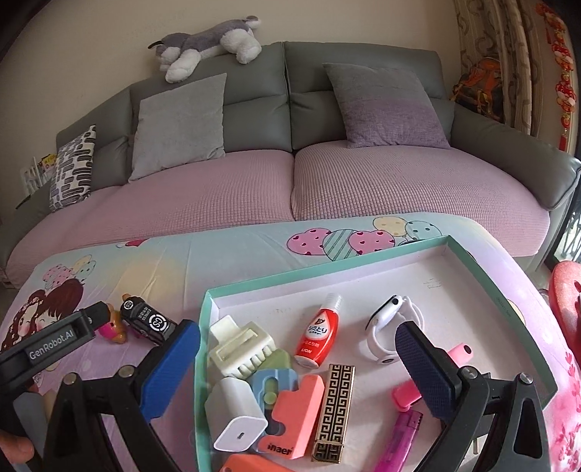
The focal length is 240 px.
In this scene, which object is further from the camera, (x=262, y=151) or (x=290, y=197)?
(x=262, y=151)

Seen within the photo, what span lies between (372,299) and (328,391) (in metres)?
0.11

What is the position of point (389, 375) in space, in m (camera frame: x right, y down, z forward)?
(0.082, 0.113, 0.156)

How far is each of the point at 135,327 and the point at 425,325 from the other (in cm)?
29.4

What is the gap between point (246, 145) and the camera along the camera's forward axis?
33.34 inches

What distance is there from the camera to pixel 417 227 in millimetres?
317

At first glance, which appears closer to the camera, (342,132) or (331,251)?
(331,251)

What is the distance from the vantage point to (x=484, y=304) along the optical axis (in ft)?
0.59

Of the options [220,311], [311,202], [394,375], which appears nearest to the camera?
[394,375]

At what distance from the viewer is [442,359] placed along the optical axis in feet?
0.22

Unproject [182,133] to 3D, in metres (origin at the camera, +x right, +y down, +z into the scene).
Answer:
(-0.385, -0.373, 0.724)

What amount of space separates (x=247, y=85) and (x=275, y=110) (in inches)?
6.99

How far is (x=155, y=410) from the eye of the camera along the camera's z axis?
0.06 m

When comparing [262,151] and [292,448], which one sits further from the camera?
[262,151]

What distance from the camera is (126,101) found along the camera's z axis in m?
0.86

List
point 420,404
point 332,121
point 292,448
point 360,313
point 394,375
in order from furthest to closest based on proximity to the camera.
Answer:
1. point 332,121
2. point 360,313
3. point 394,375
4. point 420,404
5. point 292,448

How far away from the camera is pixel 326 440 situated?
4.43 inches

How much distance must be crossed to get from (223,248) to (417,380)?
30.2 centimetres

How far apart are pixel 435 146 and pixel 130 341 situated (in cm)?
95.9

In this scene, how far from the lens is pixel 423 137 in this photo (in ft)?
2.22

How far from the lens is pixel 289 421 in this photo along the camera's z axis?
12.4cm

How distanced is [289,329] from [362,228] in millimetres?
188

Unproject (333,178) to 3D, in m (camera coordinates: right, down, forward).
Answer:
(0.094, -0.129, 0.506)
